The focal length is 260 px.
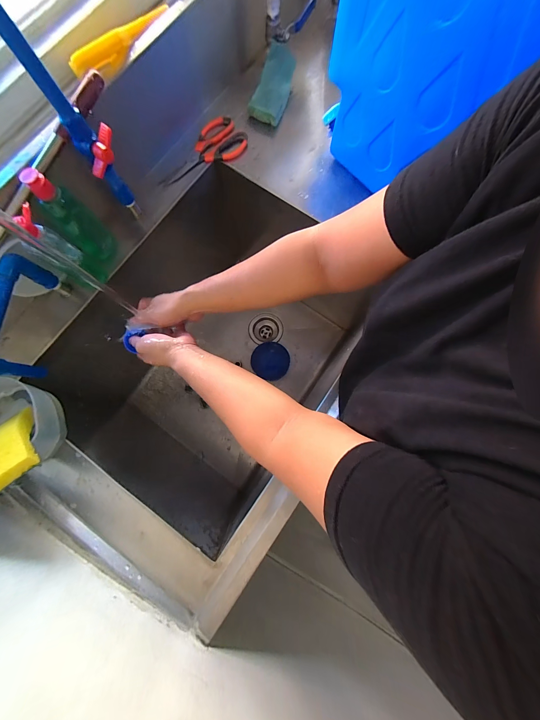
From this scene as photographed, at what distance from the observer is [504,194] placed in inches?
6.60

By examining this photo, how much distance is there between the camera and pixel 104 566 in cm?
39.8

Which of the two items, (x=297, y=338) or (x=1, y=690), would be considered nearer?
(x=1, y=690)

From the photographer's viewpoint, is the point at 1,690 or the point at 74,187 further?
the point at 74,187

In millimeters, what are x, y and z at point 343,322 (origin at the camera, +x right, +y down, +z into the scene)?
(246, -124, 873)

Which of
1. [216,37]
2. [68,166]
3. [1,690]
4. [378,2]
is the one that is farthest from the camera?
[216,37]

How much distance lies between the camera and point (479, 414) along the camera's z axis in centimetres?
15.0

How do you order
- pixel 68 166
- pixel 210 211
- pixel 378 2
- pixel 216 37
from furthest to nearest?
pixel 210 211 > pixel 216 37 > pixel 68 166 > pixel 378 2

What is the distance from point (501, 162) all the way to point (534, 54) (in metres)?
0.225

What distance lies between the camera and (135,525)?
16.56 inches

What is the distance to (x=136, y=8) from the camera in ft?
1.532

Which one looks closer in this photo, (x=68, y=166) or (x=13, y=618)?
(x=13, y=618)

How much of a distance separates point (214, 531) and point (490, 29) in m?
0.758

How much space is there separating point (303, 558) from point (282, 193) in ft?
3.139

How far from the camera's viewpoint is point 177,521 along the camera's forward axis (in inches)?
17.33

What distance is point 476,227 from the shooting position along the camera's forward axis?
0.594 ft

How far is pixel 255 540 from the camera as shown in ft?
1.346

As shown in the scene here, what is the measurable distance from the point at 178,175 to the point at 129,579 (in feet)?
2.392

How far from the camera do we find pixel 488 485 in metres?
0.134

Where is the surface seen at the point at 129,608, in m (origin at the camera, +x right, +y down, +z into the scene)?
(-0.197, 0.347, 0.366)

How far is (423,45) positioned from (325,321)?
2.031ft

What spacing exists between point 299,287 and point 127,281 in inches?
26.79

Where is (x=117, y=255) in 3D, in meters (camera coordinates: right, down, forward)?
(-0.297, -0.203, 0.511)
